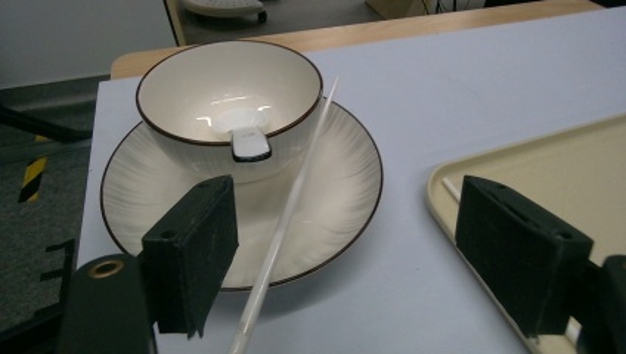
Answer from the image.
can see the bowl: Yes.
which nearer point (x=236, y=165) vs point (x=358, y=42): Point (x=236, y=165).
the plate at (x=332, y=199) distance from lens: 22.6cm.
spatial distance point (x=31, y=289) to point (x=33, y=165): 48.0cm.
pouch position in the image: Not visible.
